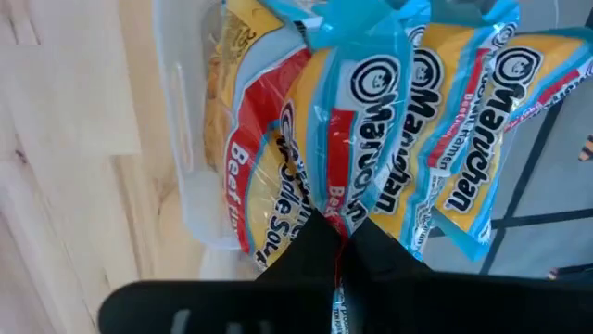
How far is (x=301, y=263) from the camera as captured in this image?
6.6 cm

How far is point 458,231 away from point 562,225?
7.687ft

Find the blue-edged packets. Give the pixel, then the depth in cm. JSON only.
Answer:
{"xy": [371, 122], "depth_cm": 8.3}

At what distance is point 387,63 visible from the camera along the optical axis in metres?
0.079

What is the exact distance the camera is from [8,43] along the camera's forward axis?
17.1 centimetres

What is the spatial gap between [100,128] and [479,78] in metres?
0.230

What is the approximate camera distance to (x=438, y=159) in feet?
0.531

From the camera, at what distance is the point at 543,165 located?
158.8cm

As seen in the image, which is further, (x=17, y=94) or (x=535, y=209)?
(x=535, y=209)

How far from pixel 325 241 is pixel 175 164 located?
0.185m

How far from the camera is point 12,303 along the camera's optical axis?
0.831ft

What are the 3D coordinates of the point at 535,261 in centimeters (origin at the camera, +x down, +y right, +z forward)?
(63.1, 158.8, 203.3)

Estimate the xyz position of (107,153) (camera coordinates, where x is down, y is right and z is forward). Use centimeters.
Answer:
(-1.1, -13.8, 21.4)

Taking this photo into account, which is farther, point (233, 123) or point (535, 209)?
point (535, 209)

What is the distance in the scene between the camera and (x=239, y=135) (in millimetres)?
112

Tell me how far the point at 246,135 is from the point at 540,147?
1.872m

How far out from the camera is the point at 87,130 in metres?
0.203

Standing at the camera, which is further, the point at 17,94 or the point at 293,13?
the point at 17,94
